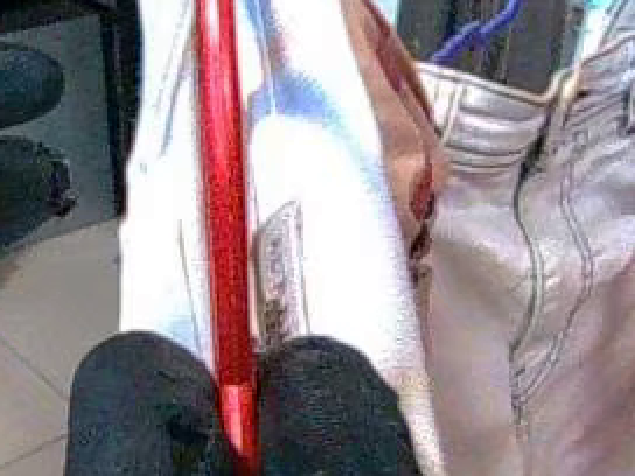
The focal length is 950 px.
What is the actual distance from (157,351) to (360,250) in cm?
3.0

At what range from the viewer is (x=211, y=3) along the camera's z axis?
0.401 feet

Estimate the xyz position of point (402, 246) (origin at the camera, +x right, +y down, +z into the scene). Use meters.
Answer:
(0.010, 0.001, 0.116)

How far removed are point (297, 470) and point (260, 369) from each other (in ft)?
0.082

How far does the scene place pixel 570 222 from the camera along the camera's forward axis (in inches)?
15.54

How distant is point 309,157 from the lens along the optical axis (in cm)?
12.2

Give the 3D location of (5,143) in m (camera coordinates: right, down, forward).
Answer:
(-0.055, -0.017, 0.164)

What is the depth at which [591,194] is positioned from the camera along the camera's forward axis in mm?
398

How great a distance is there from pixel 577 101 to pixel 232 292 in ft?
0.965

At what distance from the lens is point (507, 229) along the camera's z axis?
0.377 meters

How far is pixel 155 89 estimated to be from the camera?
140 millimetres

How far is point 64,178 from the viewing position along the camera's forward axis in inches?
6.88

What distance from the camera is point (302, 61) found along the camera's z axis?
12.9 cm

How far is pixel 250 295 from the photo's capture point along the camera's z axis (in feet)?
0.369

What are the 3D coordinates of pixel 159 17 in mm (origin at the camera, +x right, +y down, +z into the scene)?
(-24, -33, 142)
